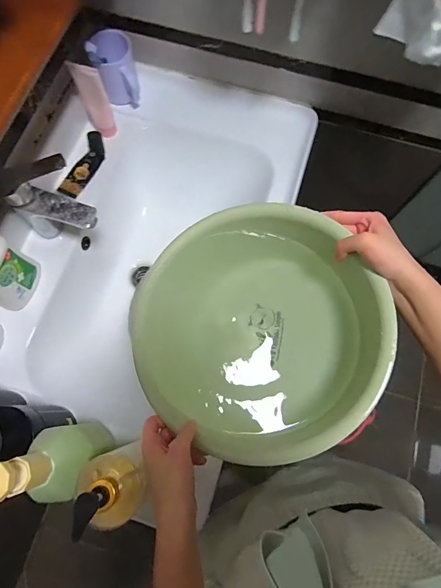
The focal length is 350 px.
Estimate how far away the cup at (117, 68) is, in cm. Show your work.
Opposite edges: (107, 29), (126, 105)
True size ≈ 15.7 cm
Apparent size = √((126 − 107)² + (105 − 29)²) = 78 px
Distance = focal length × true size / apparent size = 350 × 15.7 / 78 = 70.4 cm
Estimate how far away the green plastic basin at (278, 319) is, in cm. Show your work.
Opposite edges: (129, 334), (398, 334)
True size ≈ 35.3 cm
Apparent size = 398 − 129 = 269 px
Distance = focal length × true size / apparent size = 350 × 35.3 / 269 = 45.9 cm
